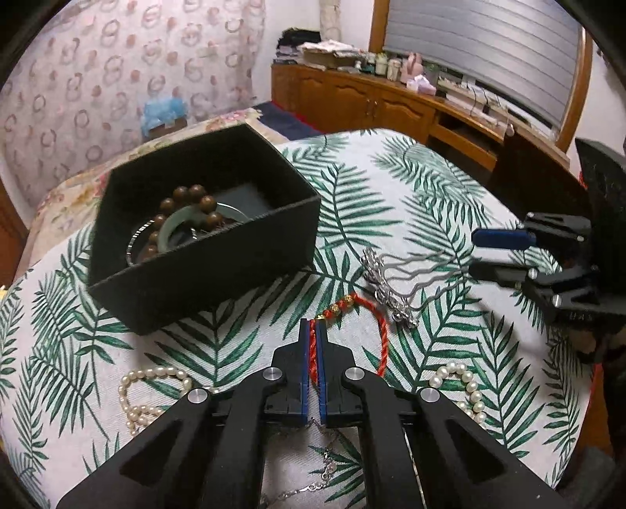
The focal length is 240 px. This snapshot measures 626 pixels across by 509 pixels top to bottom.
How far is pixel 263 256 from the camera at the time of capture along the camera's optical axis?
126 mm

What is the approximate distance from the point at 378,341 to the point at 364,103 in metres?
1.490

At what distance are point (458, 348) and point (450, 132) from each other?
119.1 cm

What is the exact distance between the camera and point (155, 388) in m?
0.102

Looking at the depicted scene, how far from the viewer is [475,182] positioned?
0.271 m

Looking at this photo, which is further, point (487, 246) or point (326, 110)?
point (326, 110)

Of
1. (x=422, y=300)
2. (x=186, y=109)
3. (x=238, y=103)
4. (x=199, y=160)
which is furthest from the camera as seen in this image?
(x=238, y=103)

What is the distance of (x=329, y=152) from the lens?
260mm

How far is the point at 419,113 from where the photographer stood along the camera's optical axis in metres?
0.969

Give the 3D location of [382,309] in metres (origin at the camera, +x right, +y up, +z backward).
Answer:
(0.044, -0.027, -0.146)

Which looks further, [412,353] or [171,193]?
[171,193]

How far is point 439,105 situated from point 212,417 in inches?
52.45

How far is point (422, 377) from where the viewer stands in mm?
120

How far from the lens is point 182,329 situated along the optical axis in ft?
0.416

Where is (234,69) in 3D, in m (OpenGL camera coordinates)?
(-0.628, 1.579, -1.375)

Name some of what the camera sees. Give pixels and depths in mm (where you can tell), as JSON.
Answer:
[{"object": "red braided cord bracelet", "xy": [380, 324]}, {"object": "black box", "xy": [204, 249], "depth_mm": 100}]

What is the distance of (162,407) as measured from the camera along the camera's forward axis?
0.317 feet

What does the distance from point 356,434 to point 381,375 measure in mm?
36
